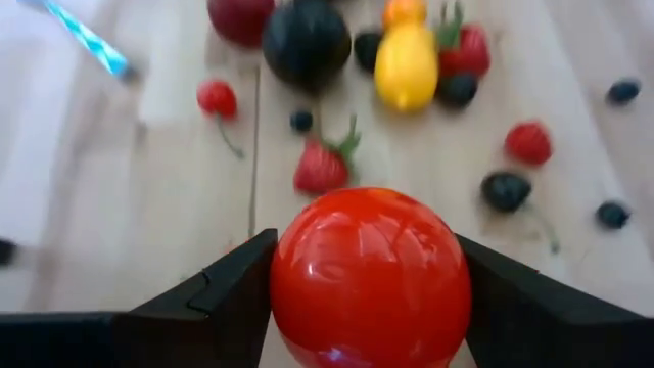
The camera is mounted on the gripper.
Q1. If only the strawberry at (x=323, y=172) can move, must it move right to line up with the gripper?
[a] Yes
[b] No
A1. a

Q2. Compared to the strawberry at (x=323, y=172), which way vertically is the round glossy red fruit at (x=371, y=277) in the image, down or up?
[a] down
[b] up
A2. a

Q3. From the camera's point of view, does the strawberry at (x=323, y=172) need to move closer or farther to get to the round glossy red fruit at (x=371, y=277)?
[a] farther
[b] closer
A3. b

